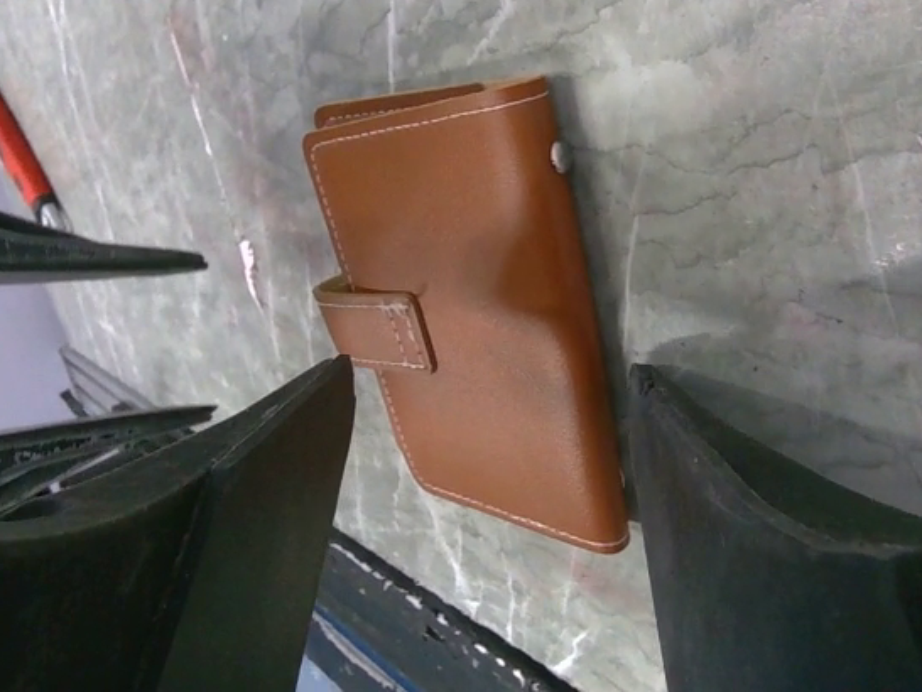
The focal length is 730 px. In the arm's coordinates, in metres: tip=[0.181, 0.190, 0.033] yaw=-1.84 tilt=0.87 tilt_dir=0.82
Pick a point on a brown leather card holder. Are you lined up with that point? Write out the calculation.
Brown leather card holder: at (456, 302)
Going straight down, the gripper lands at: (527, 354)
Gap right in the image ≈ -0.020 m
Gap up in the image ≈ 0.005 m
Image right, in the arm's axes = (cos(yaw), sin(yaw)) = (cos(-1.84), sin(-1.84)) = (-0.266, -0.964)
Image up, in the arm's axes = (-sin(yaw), cos(yaw)) = (0.964, -0.266)
Move = gap right · image right + gap up · image up = -0.020 · (-0.266, -0.964) + 0.005 · (0.964, -0.266) = (0.010, 0.018) m
New position = tip + move = (0.181, 0.190) + (0.010, 0.018) = (0.191, 0.208) m
Distance to move = √(0.010² + 0.018²) = 0.021 m
Lined up (within 0.02 m)? 0.021 ≥ 0.02, so no
